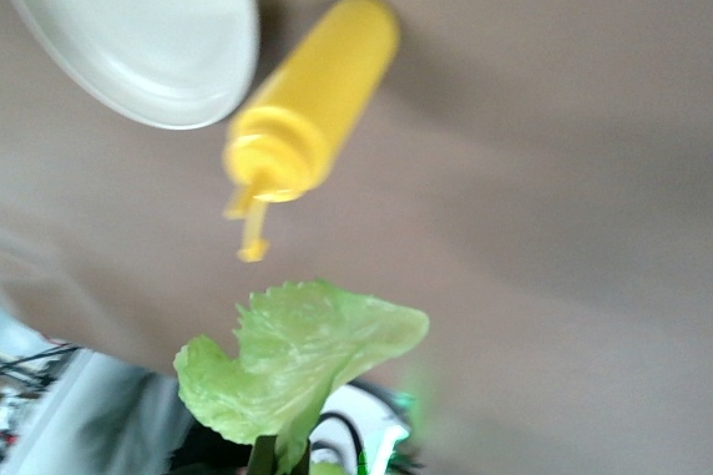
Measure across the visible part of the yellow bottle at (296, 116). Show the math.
Actual size ≈ 4.9 cm
Edges: (259, 87), (338, 150)
Size in the image = √((338 − 259)² + (150 − 87)²) = 101 px
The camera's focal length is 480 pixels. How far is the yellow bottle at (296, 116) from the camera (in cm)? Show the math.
Depth = focal length × actual size ÷ size in the image = 480 × 4.9 ÷ 101 = 23.3 cm
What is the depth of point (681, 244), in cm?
32.8
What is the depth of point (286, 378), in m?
0.144
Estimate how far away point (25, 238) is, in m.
0.683
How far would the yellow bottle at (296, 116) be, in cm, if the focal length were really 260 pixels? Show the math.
Depth = focal length × actual size ÷ size in the image = 260 × 4.9 ÷ 101 = 12.6 cm
